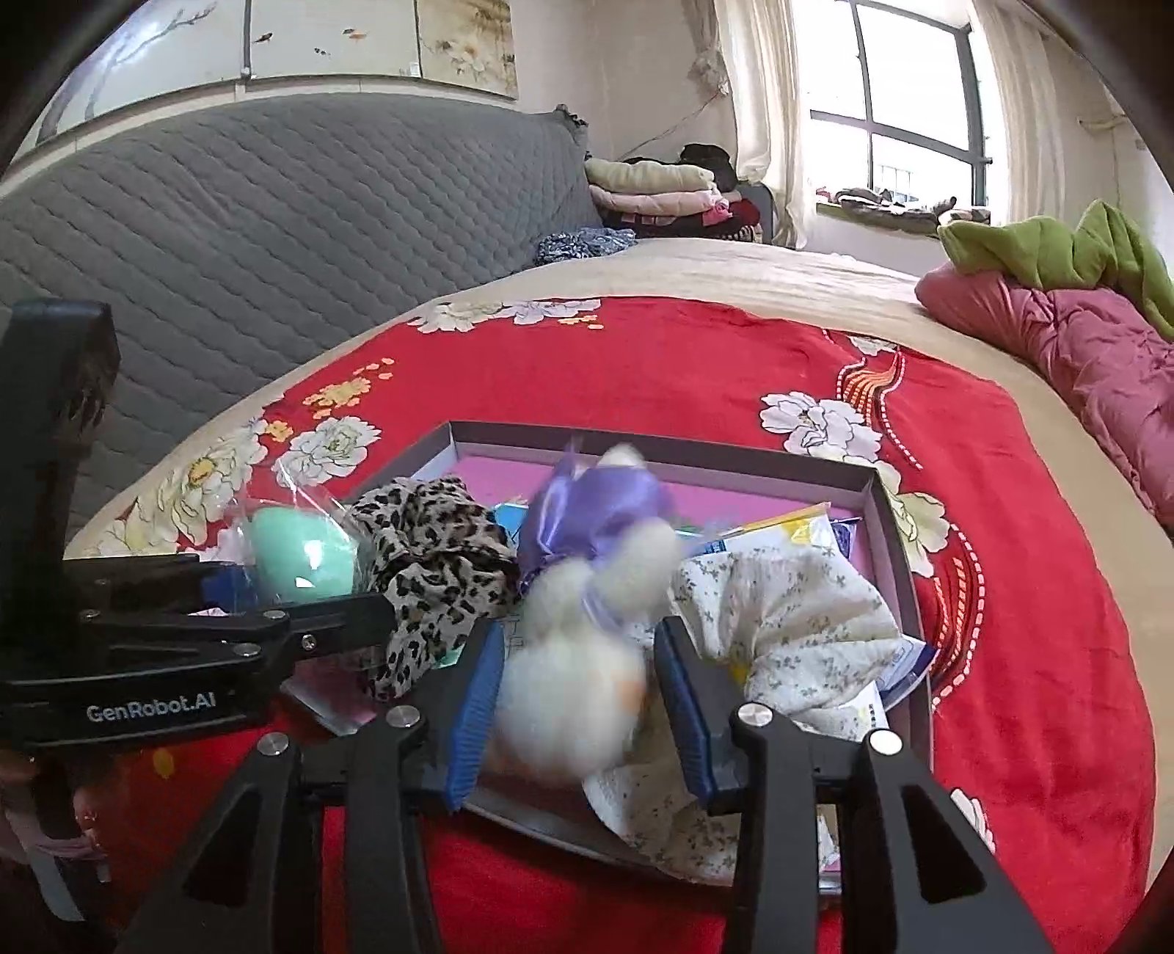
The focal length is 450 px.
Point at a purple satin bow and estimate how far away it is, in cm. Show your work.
Position in the image: (572, 518)
Edge pixels: (518, 546), (644, 468)
Size in the image = √((644 − 518)² + (546 − 468)²) = 148 px
Physical size ≈ 5.0 cm
Depth = focal length × physical size / size in the image = 450 × 5.0 / 148 = 15.2 cm
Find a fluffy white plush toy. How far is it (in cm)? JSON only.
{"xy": [572, 687], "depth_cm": 9.8}
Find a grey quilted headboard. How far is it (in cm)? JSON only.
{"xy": [242, 240], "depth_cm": 45.2}
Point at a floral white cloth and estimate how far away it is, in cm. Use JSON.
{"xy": [792, 617], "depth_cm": 10.7}
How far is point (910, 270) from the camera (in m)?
1.80
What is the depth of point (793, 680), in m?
0.09
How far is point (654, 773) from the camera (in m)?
0.10
